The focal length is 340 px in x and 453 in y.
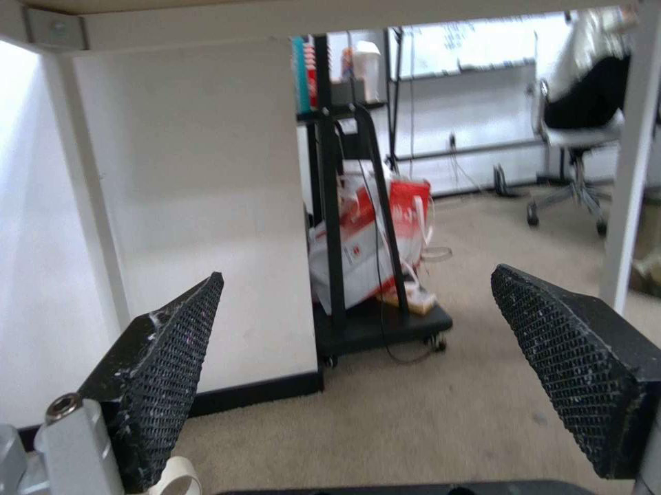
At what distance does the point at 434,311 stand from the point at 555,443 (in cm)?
41.5

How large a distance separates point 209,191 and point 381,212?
0.490 meters

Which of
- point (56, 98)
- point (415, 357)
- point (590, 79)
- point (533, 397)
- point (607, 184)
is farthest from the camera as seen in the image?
point (607, 184)

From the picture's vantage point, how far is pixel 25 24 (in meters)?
0.527

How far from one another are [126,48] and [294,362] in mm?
647

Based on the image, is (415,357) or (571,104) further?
(571,104)

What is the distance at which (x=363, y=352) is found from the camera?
3.482 feet

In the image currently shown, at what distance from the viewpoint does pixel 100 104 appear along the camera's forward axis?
712 millimetres

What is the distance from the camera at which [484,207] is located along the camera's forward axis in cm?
262.3

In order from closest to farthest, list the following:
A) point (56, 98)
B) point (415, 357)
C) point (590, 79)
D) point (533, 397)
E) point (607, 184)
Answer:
point (56, 98) < point (533, 397) < point (415, 357) < point (590, 79) < point (607, 184)

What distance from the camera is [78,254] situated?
79.0cm

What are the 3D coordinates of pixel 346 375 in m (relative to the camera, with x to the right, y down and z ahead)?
(0.045, 0.265, 0.968)

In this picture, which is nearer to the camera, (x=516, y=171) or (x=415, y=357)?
(x=415, y=357)

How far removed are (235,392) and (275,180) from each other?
42.8 cm

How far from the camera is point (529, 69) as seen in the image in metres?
2.878

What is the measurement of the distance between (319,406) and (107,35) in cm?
75.8

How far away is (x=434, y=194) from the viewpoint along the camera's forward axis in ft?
10.013

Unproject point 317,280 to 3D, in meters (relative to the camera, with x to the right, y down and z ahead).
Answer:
(-0.044, 0.063, 1.065)

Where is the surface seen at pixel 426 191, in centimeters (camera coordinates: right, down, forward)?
(34.9, -17.1, 122.1)

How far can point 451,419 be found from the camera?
79.2 cm

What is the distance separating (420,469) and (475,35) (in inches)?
104.13

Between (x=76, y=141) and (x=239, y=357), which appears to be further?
(x=239, y=357)

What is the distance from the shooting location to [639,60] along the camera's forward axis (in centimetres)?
76.2
